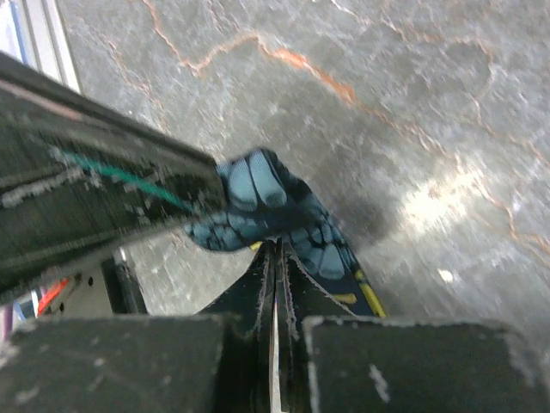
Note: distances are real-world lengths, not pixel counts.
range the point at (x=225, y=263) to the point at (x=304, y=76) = 10.1 cm
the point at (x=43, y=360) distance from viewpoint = 3.2 cm
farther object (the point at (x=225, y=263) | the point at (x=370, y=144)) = the point at (x=225, y=263)
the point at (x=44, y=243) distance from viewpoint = 9.2 cm
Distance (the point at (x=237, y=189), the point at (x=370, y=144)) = 7.1 cm
